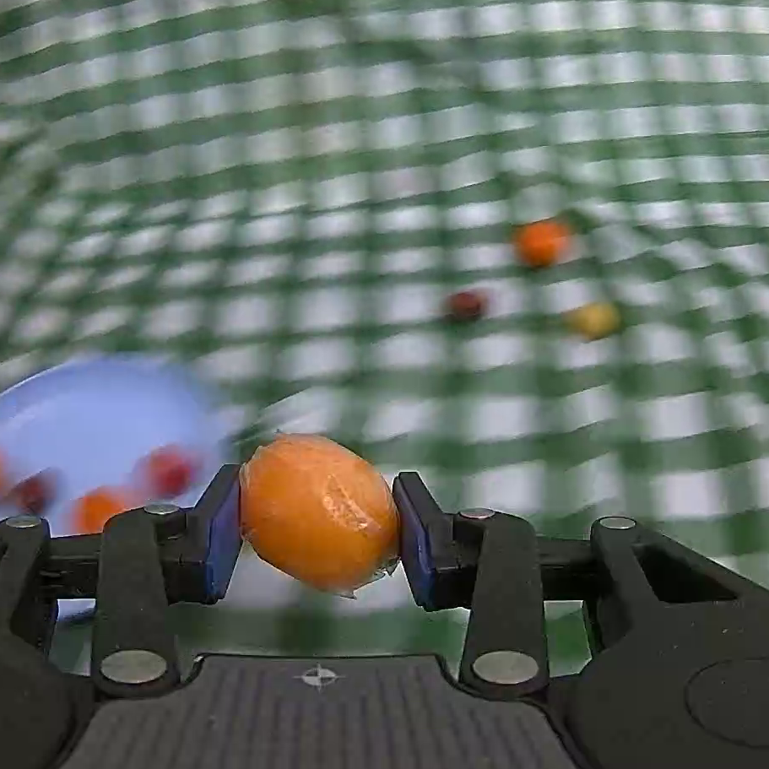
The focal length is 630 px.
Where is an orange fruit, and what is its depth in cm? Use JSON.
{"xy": [319, 511], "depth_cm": 11.9}
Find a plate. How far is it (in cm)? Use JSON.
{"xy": [74, 421], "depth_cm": 39.0}
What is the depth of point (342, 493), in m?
0.122
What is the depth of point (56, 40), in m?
0.589
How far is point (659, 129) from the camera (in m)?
0.522
